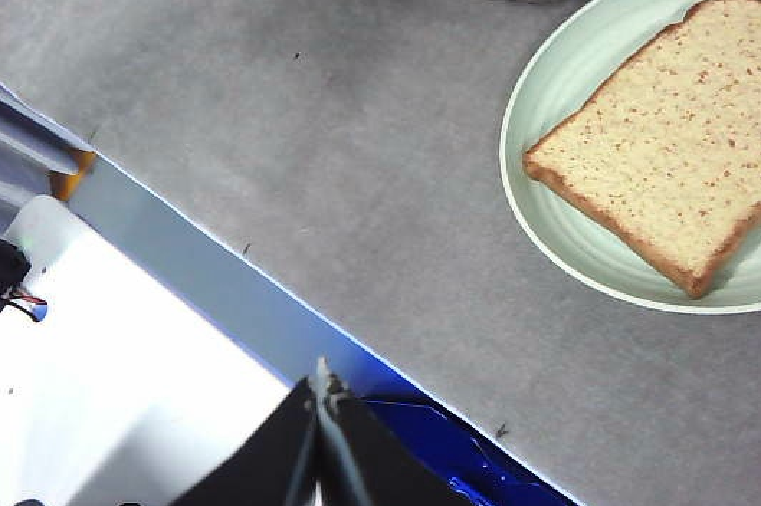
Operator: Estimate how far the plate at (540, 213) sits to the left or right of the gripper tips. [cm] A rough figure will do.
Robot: Something like 12 centimeters to the right.
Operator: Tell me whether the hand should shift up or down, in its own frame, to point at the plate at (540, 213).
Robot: Move down.
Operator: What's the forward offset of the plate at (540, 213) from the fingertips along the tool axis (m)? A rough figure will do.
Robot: Roughly 0.23 meters ahead of the tips.
